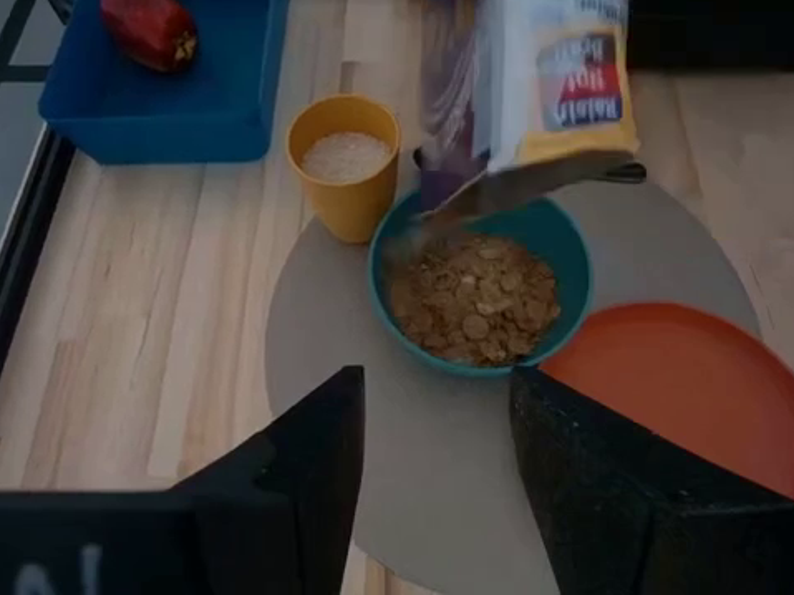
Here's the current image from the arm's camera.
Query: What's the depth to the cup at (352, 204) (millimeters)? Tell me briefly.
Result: From where the picture was taken, the cup at (352, 204) is about 378 mm away.
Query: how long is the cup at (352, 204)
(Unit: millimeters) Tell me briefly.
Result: Based on the photo, the length of the cup at (352, 204) is estimated at 110 mm.
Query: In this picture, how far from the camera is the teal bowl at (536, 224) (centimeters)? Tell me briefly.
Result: In camera coordinates, the teal bowl at (536, 224) has a depth of 39.4 cm.
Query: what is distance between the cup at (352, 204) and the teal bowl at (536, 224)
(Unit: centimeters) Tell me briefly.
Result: From the cup at (352, 204) to the teal bowl at (536, 224) it is 13.5 cm.
